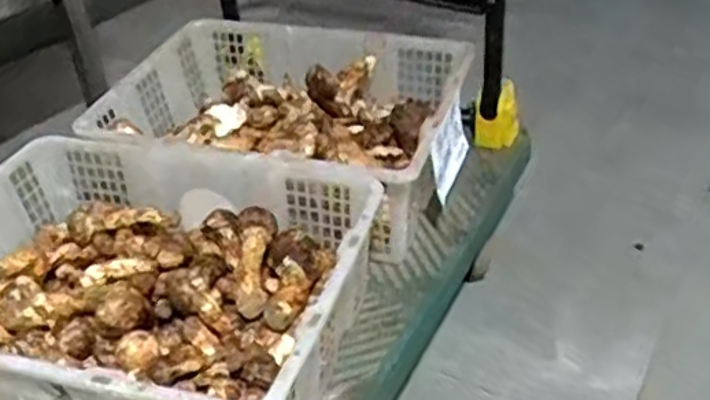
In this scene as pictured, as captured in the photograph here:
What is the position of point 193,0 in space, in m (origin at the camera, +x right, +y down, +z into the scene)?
(-0.439, -0.543, 2.083)

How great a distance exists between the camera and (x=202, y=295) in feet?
2.566

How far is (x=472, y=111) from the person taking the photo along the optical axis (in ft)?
3.662

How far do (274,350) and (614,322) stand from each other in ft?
1.867

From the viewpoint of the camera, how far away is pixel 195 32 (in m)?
1.175

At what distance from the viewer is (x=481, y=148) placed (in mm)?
1129

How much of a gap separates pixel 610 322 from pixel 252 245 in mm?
558

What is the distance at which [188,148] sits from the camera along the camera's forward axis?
926mm

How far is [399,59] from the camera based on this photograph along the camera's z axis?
3.640 ft

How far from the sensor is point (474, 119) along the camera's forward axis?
1.124m

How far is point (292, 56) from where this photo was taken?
1.141 m

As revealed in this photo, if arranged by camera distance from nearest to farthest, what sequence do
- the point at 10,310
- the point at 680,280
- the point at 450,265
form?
the point at 10,310 < the point at 450,265 < the point at 680,280

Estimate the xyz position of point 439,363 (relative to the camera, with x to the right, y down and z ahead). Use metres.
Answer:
(0.117, 0.226, 1.059)

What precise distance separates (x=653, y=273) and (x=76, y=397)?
873mm

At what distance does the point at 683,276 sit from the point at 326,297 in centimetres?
73.4

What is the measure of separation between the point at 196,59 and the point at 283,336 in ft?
1.860

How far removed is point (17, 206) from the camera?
3.070 feet

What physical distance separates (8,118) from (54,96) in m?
0.143

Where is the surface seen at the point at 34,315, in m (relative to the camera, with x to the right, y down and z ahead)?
(-0.338, 0.122, 0.807)

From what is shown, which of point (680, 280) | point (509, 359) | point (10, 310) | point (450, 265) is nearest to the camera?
point (10, 310)

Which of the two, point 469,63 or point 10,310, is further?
point 469,63

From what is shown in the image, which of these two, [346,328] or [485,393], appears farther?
[485,393]
